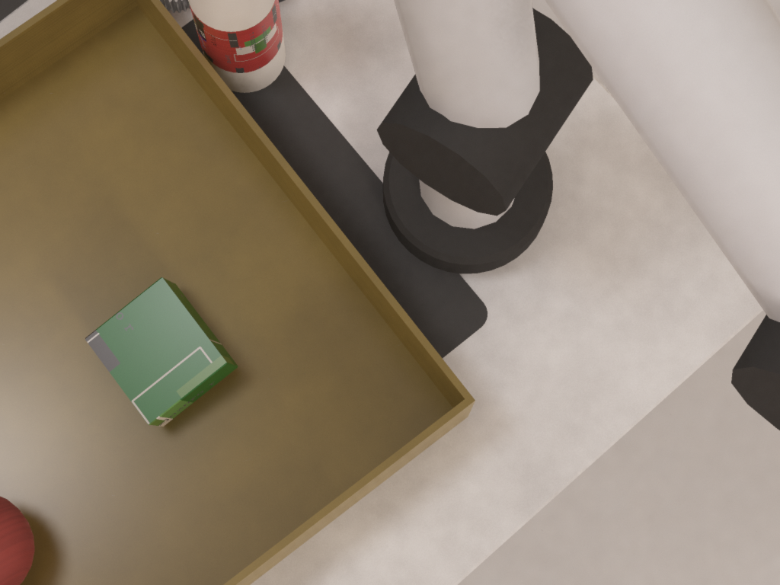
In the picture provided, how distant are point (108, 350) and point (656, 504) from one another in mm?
877

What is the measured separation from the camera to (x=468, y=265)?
3.474ft

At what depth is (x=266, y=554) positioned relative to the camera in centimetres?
96.8

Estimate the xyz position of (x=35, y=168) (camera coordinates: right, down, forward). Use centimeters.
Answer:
(-25.9, -9.0, 109.9)

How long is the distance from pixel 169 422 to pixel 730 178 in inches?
22.18

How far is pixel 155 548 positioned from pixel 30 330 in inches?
7.08

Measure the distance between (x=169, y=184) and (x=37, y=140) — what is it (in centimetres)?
10.3

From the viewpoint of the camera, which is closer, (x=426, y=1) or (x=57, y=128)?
(x=426, y=1)

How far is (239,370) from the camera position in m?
1.068

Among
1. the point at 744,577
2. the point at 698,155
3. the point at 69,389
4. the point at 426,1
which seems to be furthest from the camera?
the point at 744,577

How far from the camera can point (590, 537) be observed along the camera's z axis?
1716 millimetres

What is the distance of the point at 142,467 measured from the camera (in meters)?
1.051

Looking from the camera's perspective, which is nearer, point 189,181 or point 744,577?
point 189,181

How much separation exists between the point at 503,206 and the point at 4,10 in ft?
3.235

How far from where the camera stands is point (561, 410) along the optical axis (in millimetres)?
1067

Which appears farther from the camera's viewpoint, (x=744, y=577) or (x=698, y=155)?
(x=744, y=577)

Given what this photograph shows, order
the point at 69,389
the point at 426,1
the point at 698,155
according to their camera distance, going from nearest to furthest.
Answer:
the point at 698,155 → the point at 426,1 → the point at 69,389

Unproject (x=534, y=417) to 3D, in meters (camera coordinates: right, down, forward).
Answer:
(0.102, 0.088, 1.066)

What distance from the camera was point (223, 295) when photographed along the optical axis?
1080 mm

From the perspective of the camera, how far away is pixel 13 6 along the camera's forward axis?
5.604 feet

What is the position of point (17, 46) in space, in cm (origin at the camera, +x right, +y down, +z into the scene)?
(-26.2, -17.4, 105.9)

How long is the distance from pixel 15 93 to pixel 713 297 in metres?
0.533

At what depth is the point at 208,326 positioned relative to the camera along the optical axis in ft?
3.525
